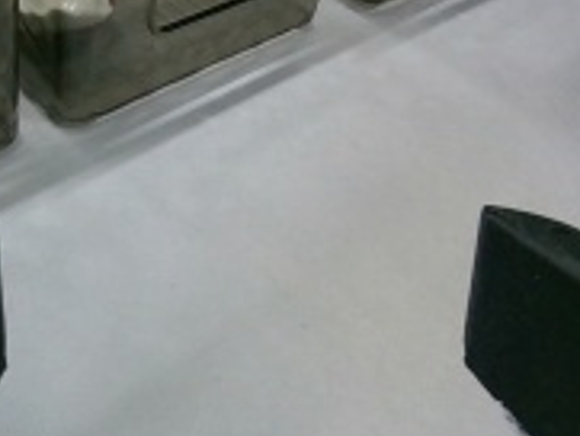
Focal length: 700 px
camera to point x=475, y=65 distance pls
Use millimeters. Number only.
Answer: 352
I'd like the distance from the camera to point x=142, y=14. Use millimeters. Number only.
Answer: 234
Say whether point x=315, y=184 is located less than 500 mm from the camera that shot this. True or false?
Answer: true
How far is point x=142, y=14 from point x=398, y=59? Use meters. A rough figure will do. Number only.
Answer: 0.15
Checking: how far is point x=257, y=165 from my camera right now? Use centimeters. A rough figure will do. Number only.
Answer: 26
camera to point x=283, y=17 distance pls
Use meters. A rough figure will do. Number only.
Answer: 0.31
